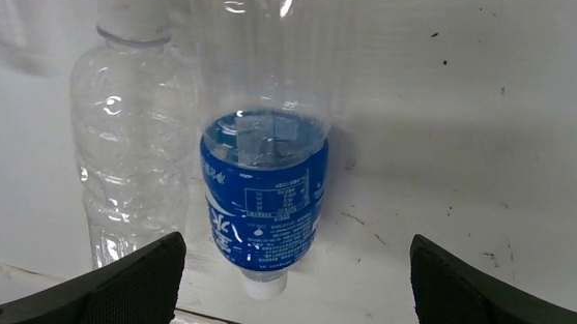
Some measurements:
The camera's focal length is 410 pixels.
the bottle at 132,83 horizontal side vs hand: left
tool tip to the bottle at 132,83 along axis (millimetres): 83
